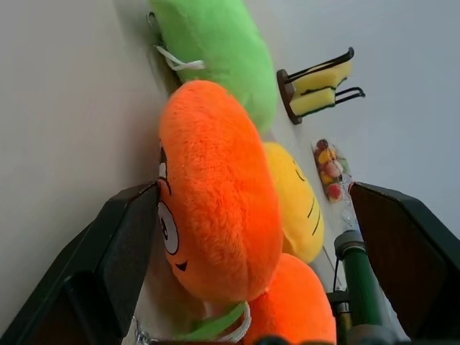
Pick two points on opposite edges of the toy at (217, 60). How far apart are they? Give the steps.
True size: about 5.2 cm
Edge pixels: (181, 79), (262, 39)
Size in pixels = sqrt((262 - 181)^2 + (79 - 39)^2) = 90 px
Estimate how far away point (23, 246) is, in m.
0.070
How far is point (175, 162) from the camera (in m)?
0.099
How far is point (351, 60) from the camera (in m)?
0.490
